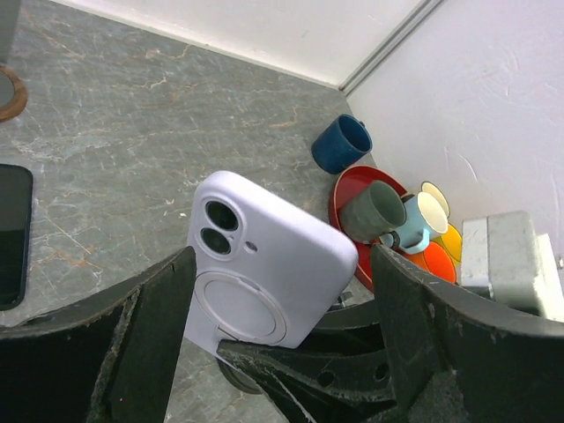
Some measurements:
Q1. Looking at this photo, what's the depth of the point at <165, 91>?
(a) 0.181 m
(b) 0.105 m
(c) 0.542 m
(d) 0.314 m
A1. c

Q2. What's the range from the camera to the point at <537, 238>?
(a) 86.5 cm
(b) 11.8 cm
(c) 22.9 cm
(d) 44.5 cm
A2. b

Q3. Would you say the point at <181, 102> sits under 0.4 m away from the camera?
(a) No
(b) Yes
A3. a

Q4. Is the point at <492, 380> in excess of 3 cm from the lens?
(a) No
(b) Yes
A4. b

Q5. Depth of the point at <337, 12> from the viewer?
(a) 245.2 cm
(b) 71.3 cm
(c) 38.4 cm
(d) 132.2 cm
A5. b

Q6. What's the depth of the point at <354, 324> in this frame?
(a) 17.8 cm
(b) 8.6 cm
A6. a

